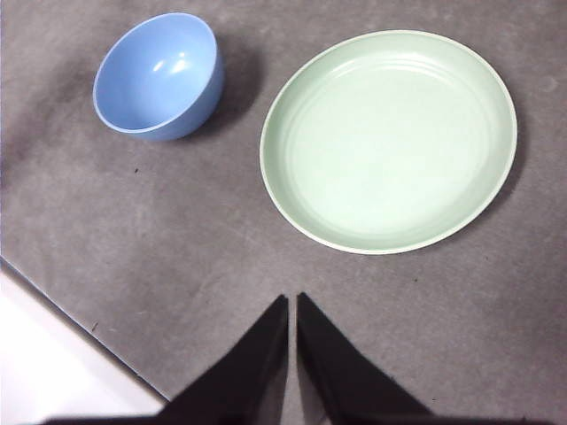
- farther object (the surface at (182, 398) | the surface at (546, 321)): surface at (546, 321)
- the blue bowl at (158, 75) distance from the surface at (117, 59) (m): 0.042
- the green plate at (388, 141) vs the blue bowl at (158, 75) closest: green plate
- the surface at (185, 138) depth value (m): 0.416
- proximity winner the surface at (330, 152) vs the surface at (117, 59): surface at (330, 152)
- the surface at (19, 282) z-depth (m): 0.416
